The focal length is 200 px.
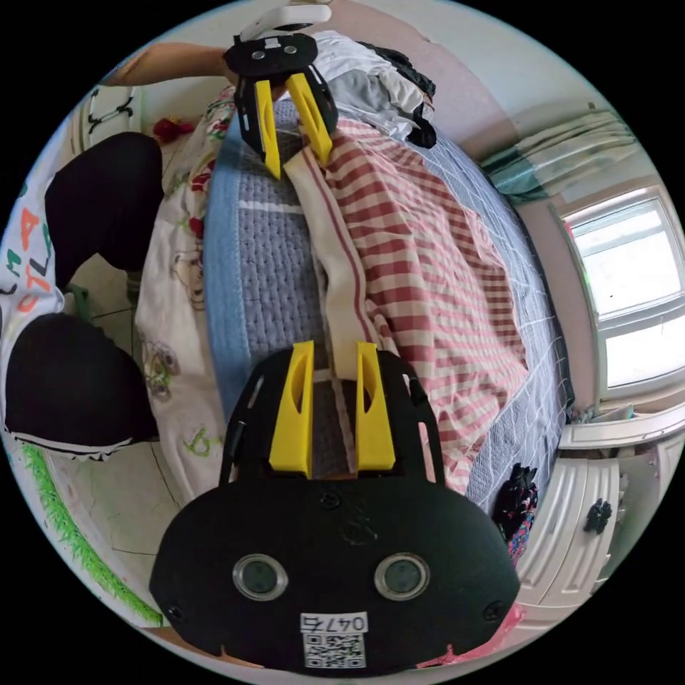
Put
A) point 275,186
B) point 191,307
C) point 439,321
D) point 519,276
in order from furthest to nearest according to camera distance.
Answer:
point 519,276, point 439,321, point 275,186, point 191,307

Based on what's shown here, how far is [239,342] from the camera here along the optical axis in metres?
0.14

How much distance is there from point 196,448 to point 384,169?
1.367ft

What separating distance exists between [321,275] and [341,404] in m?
0.12

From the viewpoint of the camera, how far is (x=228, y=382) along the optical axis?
0.14 meters

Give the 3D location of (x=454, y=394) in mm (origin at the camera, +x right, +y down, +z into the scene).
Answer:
(152, 67, 250)

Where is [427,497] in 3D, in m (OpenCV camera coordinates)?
(0.023, 0.043, 0.044)

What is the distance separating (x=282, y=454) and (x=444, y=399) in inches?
9.26

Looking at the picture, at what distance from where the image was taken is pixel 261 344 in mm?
150

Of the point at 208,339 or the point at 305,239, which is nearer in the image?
the point at 208,339

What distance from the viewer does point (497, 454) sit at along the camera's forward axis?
0.32m

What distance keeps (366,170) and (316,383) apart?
0.732 ft

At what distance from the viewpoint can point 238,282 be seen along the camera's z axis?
0.473 ft

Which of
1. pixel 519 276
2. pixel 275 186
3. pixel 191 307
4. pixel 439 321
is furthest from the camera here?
pixel 519 276

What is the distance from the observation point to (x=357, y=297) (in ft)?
0.56

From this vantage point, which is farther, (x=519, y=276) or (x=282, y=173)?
(x=519, y=276)

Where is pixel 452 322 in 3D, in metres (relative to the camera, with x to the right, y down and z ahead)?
(0.168, -0.037, 0.286)

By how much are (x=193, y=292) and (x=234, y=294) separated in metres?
0.04

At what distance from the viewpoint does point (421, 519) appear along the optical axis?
3.9 cm

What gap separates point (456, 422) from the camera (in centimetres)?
22.0

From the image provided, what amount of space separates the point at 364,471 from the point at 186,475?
16.7cm

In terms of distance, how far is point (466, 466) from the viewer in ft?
0.78
